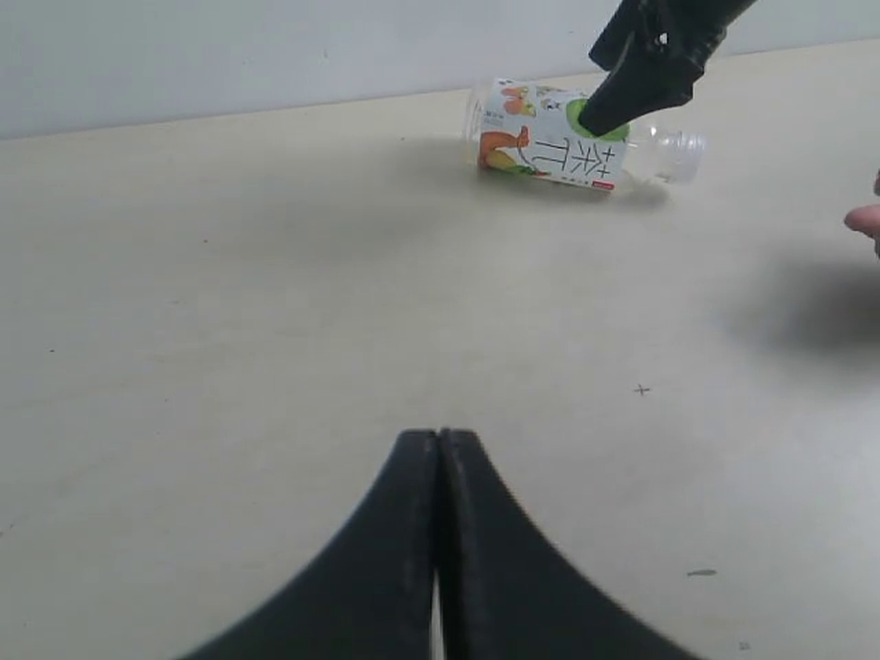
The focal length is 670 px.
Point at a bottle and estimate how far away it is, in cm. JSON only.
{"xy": [524, 129], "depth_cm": 50.7}
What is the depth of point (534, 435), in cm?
35.6
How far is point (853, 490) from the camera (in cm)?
34.5
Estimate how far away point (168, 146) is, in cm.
54.1
